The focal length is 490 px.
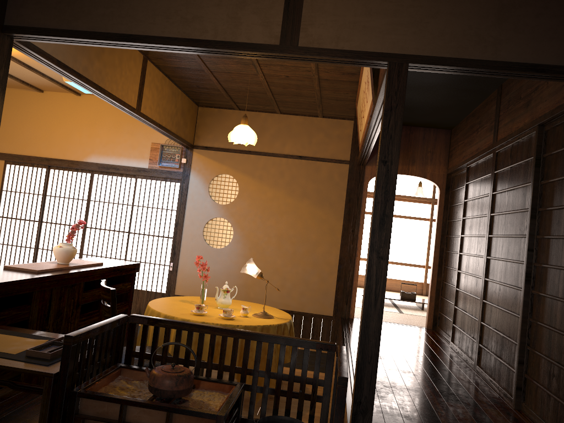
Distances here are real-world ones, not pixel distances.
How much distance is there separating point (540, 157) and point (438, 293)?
3137 mm

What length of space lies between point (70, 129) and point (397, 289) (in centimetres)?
708

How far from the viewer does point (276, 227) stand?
652 cm

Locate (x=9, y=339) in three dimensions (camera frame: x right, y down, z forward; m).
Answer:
(-1.37, 0.71, 2.46)

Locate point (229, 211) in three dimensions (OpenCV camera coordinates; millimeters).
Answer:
(-712, 187, 6607)

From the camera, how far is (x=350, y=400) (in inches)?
126

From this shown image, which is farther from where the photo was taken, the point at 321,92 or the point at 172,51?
the point at 321,92

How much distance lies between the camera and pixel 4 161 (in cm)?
703

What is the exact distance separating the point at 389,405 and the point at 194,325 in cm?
146

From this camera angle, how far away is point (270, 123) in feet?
21.8

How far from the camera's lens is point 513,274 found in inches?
146

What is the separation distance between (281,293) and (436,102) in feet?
10.1

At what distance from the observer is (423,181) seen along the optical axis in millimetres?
14818

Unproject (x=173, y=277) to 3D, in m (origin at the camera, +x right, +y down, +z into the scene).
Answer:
(-1.47, 1.09, 6.61)

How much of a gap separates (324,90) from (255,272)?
86.3 inches

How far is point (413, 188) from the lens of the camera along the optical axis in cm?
1480

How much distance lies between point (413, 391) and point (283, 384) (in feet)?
5.18

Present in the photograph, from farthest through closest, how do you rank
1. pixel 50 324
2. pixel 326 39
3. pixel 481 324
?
pixel 481 324, pixel 50 324, pixel 326 39

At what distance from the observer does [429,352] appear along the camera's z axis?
485cm

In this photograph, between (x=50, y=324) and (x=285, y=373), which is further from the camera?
(x=285, y=373)

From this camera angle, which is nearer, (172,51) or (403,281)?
(172,51)

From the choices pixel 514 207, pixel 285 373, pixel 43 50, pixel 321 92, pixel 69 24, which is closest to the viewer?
pixel 69 24

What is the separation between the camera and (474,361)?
4.36m
